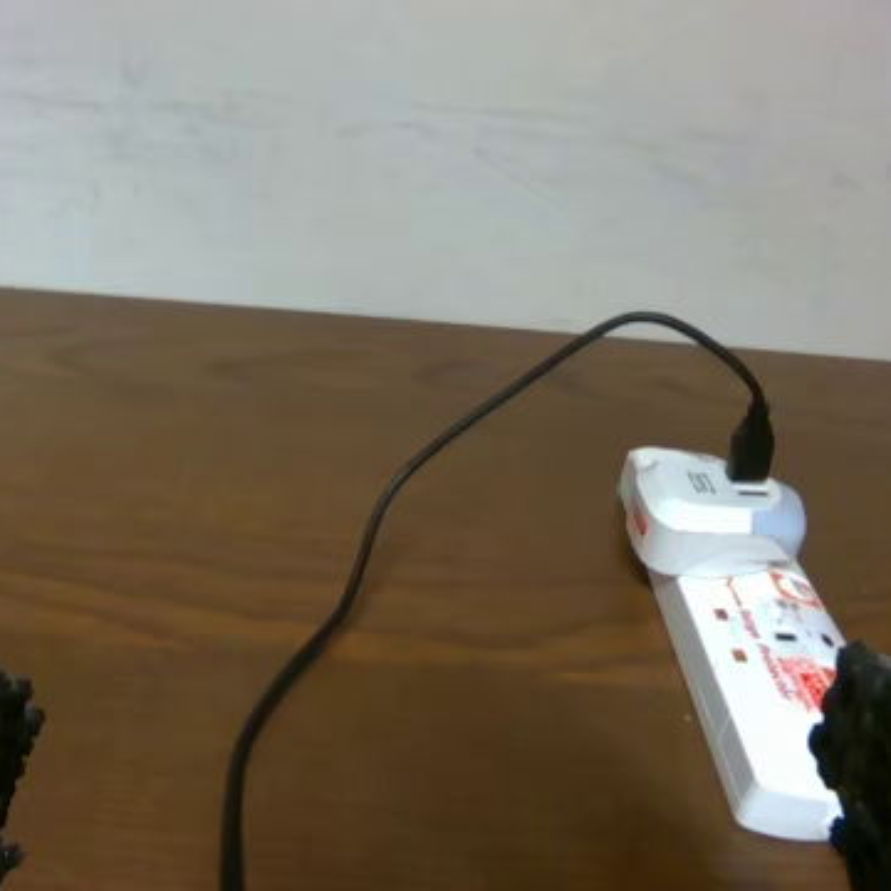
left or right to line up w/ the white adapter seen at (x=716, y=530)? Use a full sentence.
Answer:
In the photo, the white adapter seen at (x=716, y=530) is found to the right of the gripper.
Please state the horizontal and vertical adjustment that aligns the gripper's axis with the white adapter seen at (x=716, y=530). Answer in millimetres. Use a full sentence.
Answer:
The sideways and vertical offset from the gripper's axis to the white adapter seen at (x=716, y=530) is 125 millimetres right and 96 millimetres down.
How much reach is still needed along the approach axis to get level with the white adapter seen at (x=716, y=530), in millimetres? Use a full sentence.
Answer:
The forward distance from the fingertips along the gripper's axis to the white adapter seen at (x=716, y=530) is 209 millimetres.
